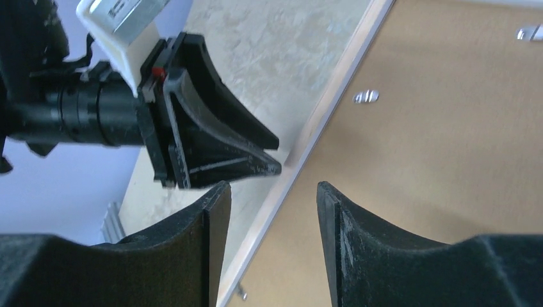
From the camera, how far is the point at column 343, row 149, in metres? 0.247 m
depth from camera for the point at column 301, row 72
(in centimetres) 29.8 cm
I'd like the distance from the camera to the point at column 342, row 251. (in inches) 3.7 in
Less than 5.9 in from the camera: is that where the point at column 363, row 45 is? Nope
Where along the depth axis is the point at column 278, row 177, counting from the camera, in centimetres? 29.7 cm
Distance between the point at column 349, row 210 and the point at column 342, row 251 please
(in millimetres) 16 mm
